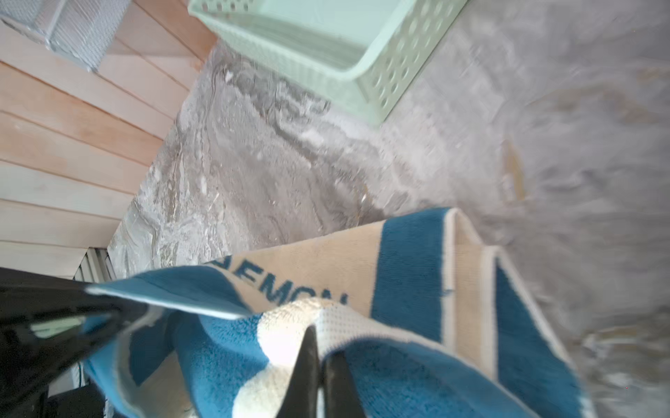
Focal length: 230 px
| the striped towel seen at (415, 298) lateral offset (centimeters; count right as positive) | +7 |
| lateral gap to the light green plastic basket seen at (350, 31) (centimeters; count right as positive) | +4 |
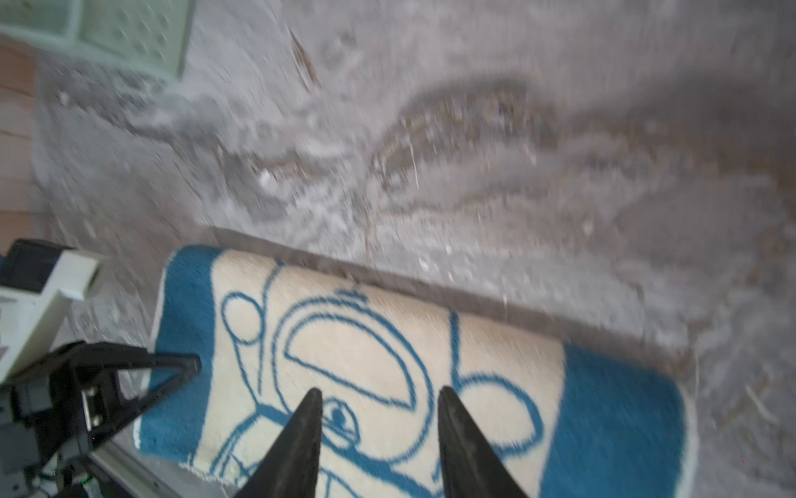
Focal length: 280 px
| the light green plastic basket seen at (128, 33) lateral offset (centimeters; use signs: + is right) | -21 |
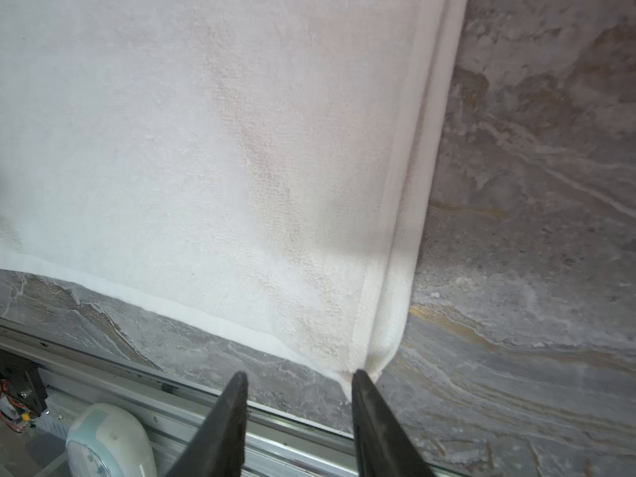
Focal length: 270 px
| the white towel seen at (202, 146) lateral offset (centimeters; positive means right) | -5 |
